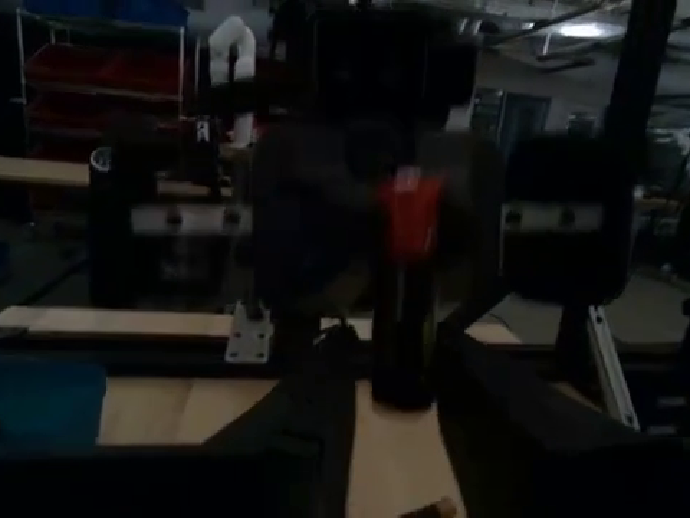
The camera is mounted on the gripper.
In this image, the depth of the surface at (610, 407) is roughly 54.0 cm.
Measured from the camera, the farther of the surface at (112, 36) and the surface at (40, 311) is the surface at (112, 36).
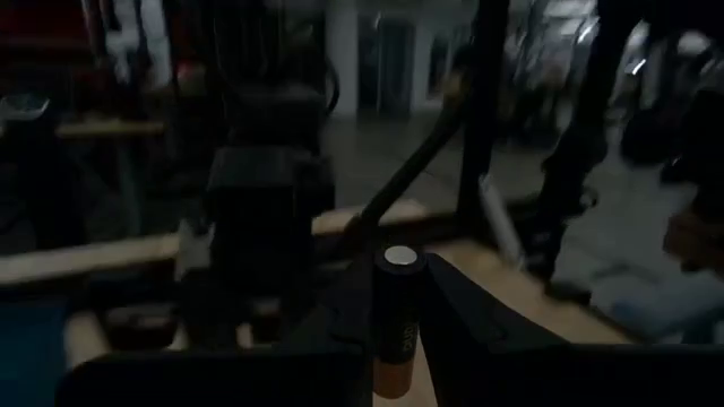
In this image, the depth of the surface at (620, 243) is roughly 259.2 cm.
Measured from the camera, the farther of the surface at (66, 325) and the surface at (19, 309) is the surface at (66, 325).
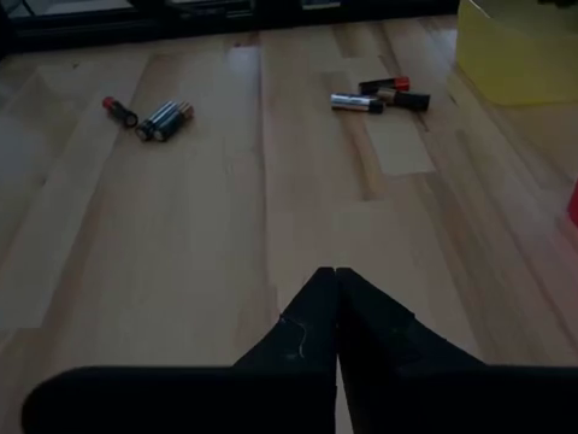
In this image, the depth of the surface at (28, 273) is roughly 26.3 cm.
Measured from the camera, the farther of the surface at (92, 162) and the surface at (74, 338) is the surface at (92, 162).
